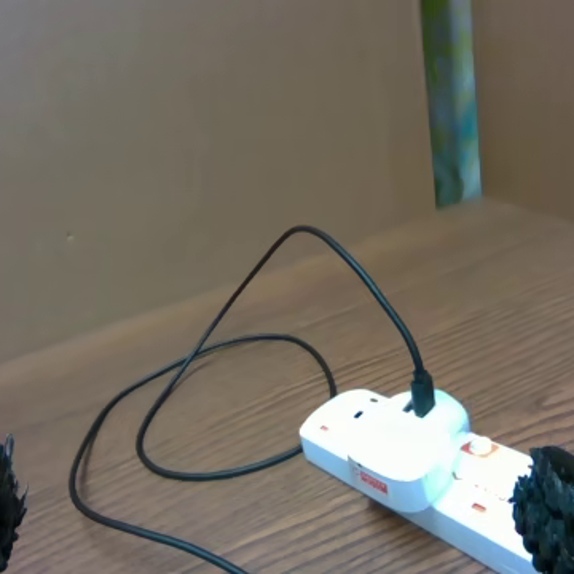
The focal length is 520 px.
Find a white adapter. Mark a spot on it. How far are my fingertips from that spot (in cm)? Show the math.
Where the fingertips would meet: at (277, 474), depth ≈ 9.5 cm
White adapter: at (431, 469), depth ≈ 26.8 cm
Ahead = object depth - fingertip depth = 26.8 - 9.5 = 17.3 cm
Right of the fingertips ≈ 7.9 cm
Down from the fingertips ≈ 6.1 cm
Distance = √(ahead² + right² + down²) = √(17.3² + 7.9² + 6.1²) = 20.0 cm
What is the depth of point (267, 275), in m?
0.671
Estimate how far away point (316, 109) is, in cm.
62.9
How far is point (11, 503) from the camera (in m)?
0.094
